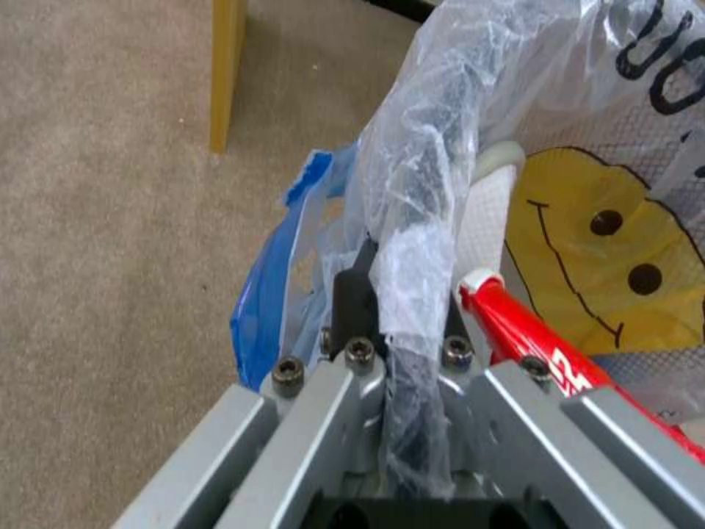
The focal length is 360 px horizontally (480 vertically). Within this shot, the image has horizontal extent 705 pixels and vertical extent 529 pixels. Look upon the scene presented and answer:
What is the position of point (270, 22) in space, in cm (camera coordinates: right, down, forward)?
(-19.6, -43.6, 86.0)

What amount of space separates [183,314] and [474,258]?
0.407m

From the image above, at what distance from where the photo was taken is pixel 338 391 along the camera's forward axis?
0.084m

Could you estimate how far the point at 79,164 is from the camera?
514 millimetres

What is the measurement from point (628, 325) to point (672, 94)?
0.098 metres

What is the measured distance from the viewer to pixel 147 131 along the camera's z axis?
581 millimetres

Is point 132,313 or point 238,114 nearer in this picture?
point 132,313

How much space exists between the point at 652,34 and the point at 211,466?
0.619 ft

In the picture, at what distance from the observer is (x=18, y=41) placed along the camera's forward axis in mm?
589

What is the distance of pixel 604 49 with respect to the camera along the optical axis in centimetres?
14.6

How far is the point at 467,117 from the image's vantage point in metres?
0.115

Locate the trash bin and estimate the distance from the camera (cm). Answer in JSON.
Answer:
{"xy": [412, 242], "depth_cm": 10.4}

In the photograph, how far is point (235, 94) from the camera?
2.269 ft

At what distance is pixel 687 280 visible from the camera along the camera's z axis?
7.21 inches

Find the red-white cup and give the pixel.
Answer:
(544, 353)

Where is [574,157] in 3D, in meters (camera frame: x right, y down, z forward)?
(0.117, -0.042, 0.188)

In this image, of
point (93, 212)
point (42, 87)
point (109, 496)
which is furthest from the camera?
point (42, 87)

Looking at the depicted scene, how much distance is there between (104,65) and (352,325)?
72.6 cm

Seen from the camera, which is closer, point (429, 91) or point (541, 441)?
point (541, 441)
